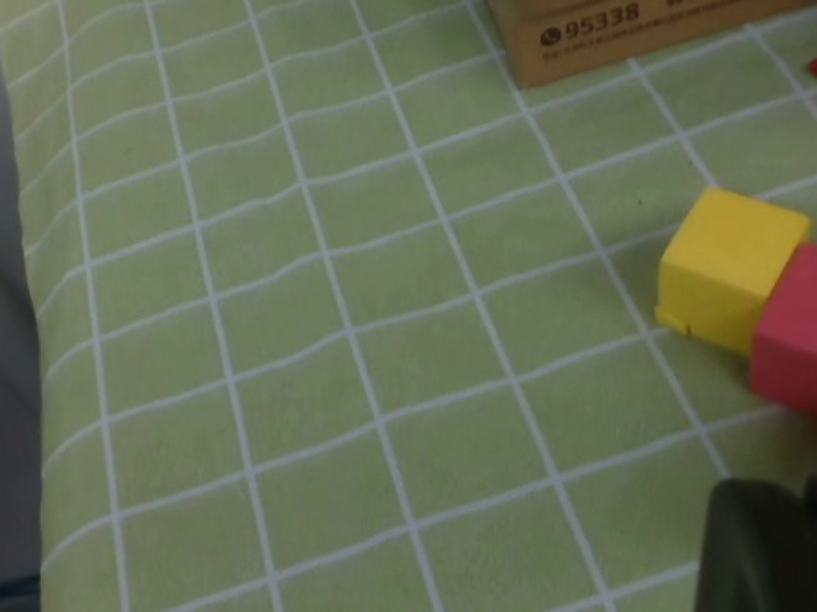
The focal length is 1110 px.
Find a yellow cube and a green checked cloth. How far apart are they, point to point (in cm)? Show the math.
Yellow cube: pixel (731, 249), depth ≈ 35.4 cm
Green checked cloth: pixel (386, 448), depth ≈ 37.4 cm
Gap across the image ≈ 12.7 cm
Depth gap = 37.4 - 35.4 = 2.0 cm
Distance = √(gap across the image² + depth gap²) = √(12.7² + 2.0²) = 12.9 cm
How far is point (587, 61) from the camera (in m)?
0.458
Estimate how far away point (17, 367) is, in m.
0.777
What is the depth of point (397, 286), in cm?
41.5
